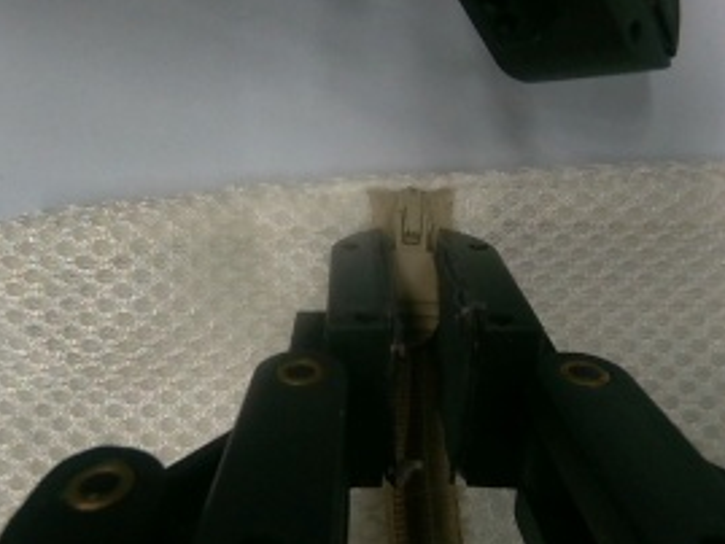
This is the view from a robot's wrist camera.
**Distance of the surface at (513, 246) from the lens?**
The camera is 11.6cm from the surface at (513, 246).

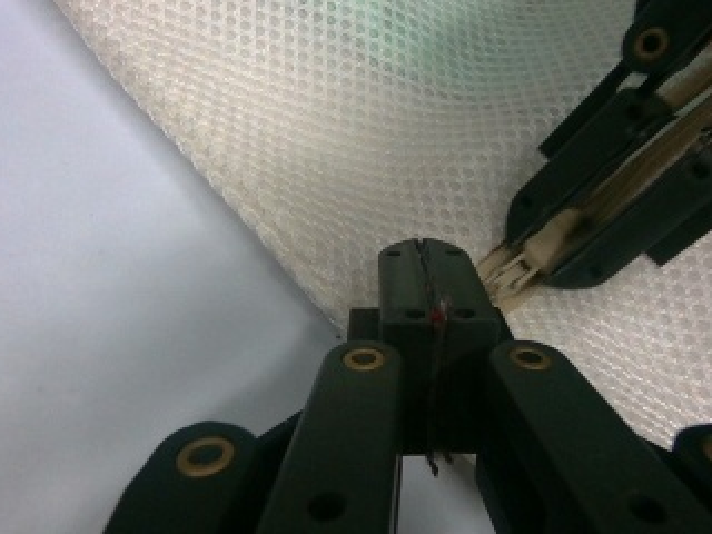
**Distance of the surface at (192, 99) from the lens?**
The camera is 13.2cm from the surface at (192, 99).

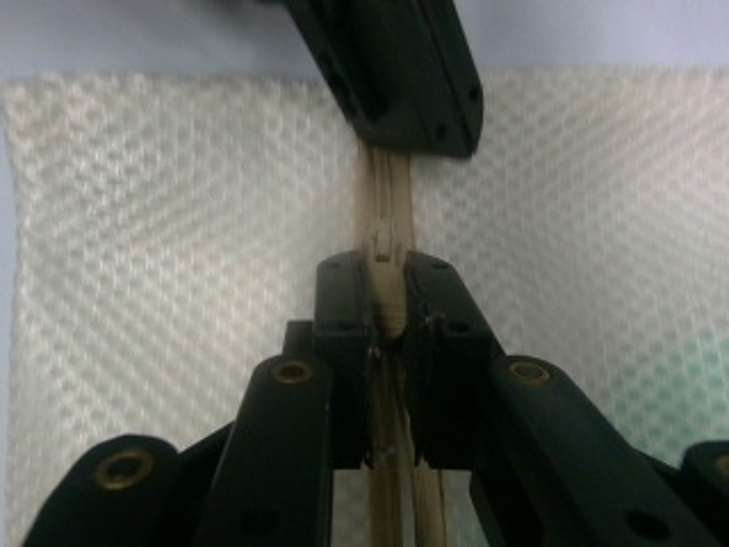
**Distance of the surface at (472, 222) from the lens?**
The camera is 12.0cm from the surface at (472, 222).

